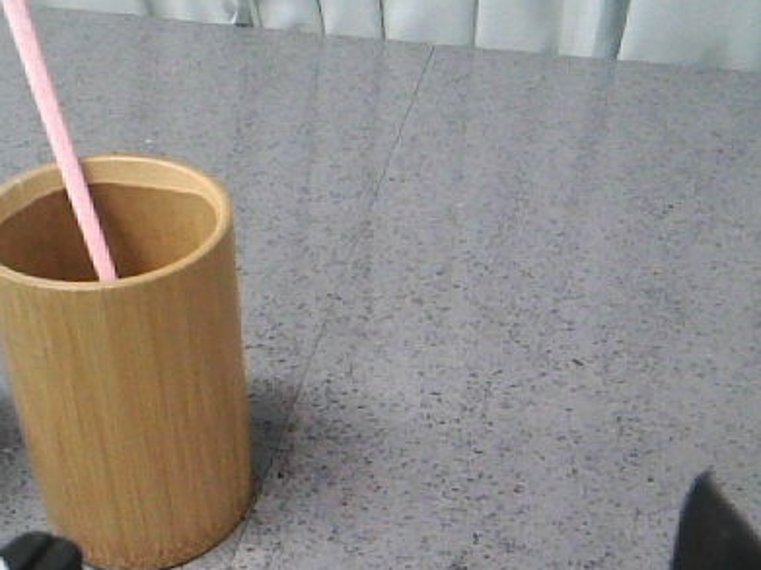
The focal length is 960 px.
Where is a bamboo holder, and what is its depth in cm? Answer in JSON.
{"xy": [127, 368], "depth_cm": 29.8}
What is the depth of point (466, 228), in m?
0.544
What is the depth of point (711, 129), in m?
0.639
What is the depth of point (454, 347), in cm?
46.0
